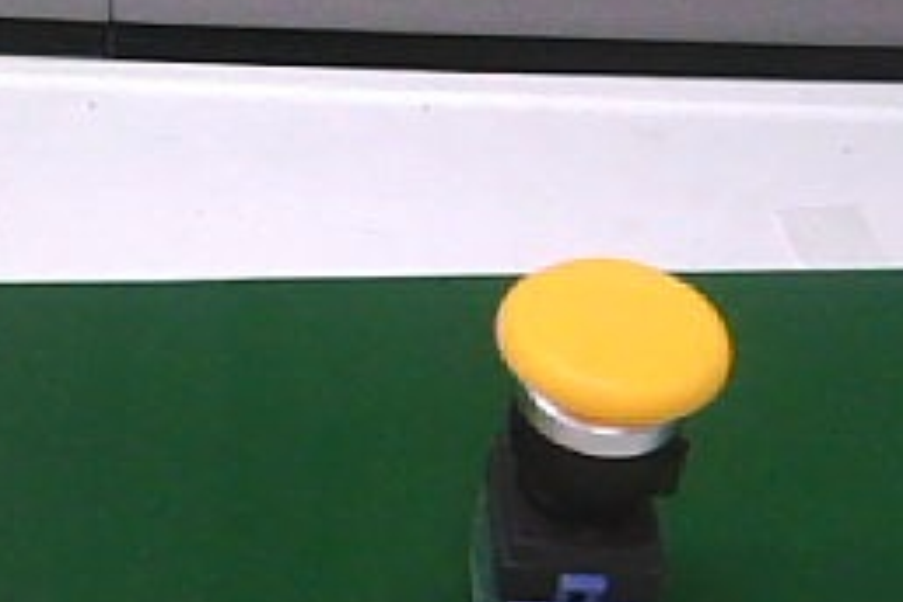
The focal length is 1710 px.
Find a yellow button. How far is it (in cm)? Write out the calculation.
Position in the image: (607, 337)
Edge pixels: (498, 343), (729, 343)
Apparent span = 729 − 498 = 231 px
Actual span ≈ 3.7 cm
Depth = focal length × actual span ÷ apparent span = 1710 × 3.7 ÷ 231 = 27.4 cm
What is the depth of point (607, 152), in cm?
57.0
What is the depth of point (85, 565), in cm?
32.9
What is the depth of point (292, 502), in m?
0.348
